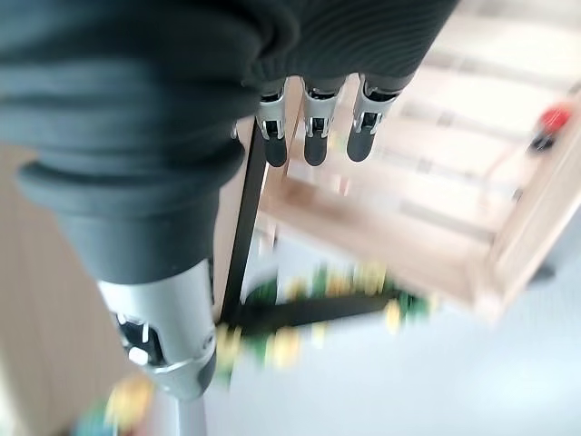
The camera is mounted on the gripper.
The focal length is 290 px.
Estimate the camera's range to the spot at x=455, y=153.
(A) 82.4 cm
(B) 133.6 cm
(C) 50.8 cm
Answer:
(C)
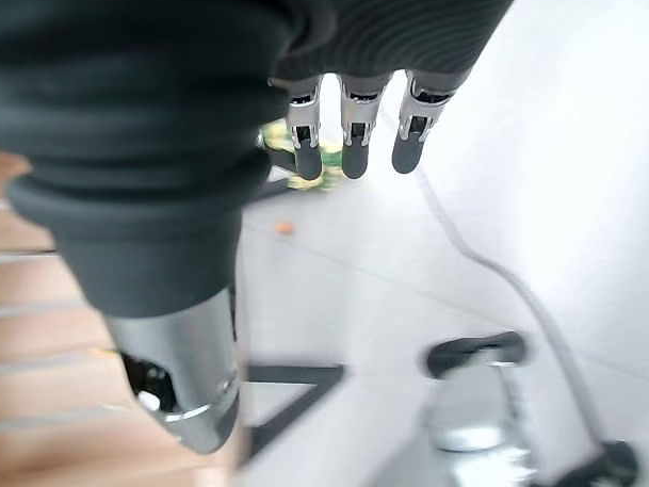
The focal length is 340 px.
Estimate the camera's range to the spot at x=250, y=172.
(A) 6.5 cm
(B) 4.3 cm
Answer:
(A)
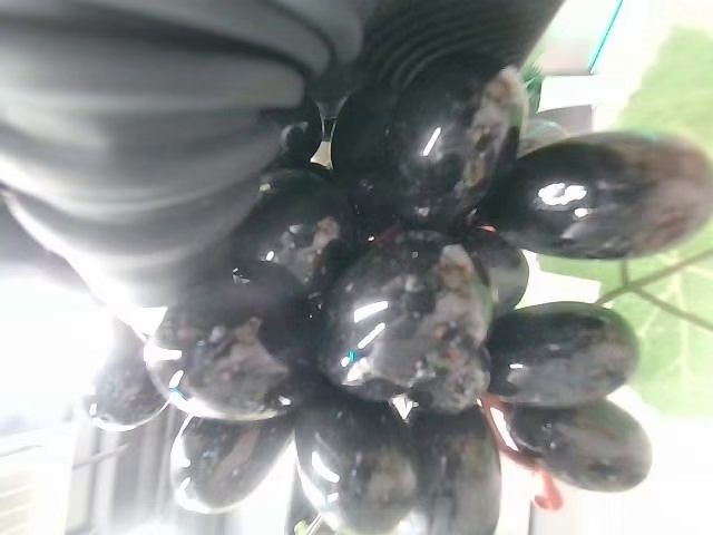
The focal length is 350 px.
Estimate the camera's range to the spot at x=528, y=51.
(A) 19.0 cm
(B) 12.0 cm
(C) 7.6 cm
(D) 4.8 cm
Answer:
(C)
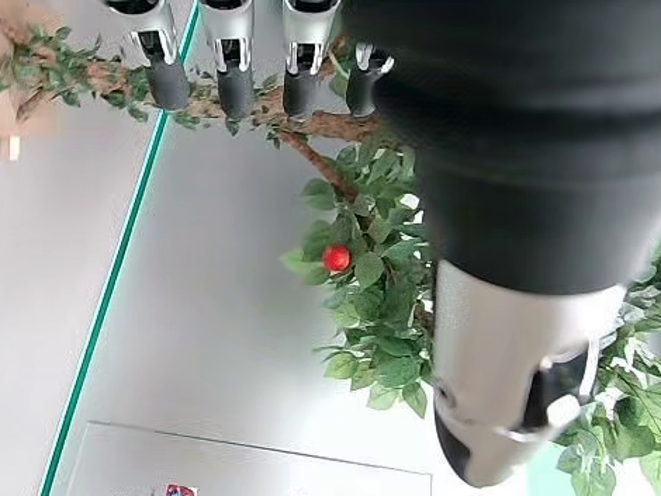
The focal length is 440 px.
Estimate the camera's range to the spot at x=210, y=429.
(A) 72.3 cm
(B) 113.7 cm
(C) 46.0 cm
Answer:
(B)
